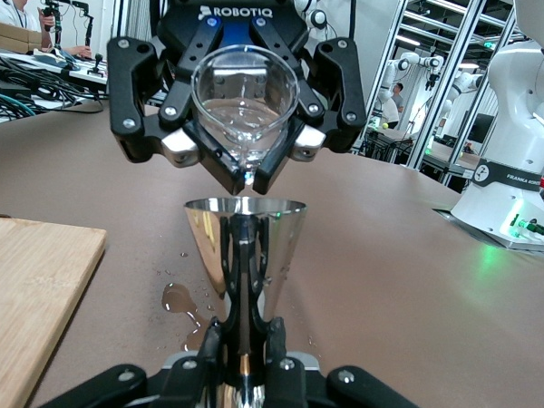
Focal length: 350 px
### Camera distance of the wet spill at (182, 302)? Answer in cm.
Around 29.7 cm

### Please compare the point at (445, 402) and the point at (214, 359) and say which is nearer to the camera.
The point at (214, 359)

### i need the depth for the point at (247, 97)
Answer in cm.
Around 19.2 cm

### How far off is the jigger at (244, 242) from the wet spill at (182, 302)? Answer in cm.
Around 20.6 cm

### Work out which of the point at (98, 261) and the jigger at (244, 242) is closer to the camera.
The jigger at (244, 242)

### Which has more distance from the camera: the point at (195, 282) or the point at (120, 102)?
The point at (195, 282)

### What's the camera's distance to the point at (309, 169)? Answer in cm.
Around 93.9 cm

